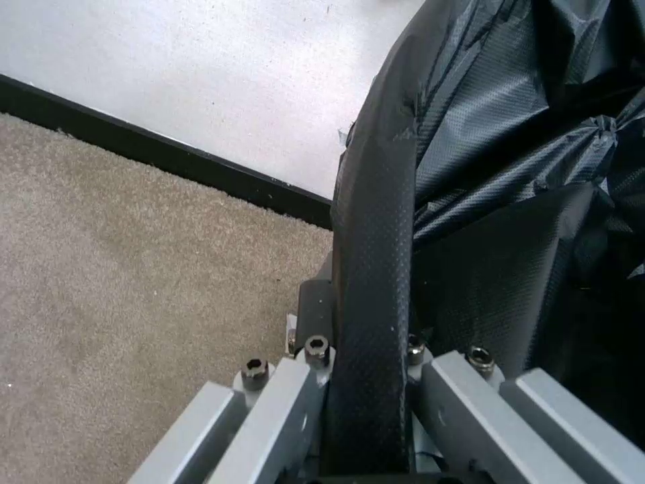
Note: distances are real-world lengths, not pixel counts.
dist point (x=120, y=264) to point (x=46, y=432) ... 0.175 m
point (x=105, y=143) depth (from camera) ... 0.535 m
point (x=512, y=109) range from camera ... 0.159 m
point (x=230, y=48)/point (x=84, y=415) closer to camera ... point (x=84, y=415)
point (x=120, y=264) observed depth ... 0.471 m
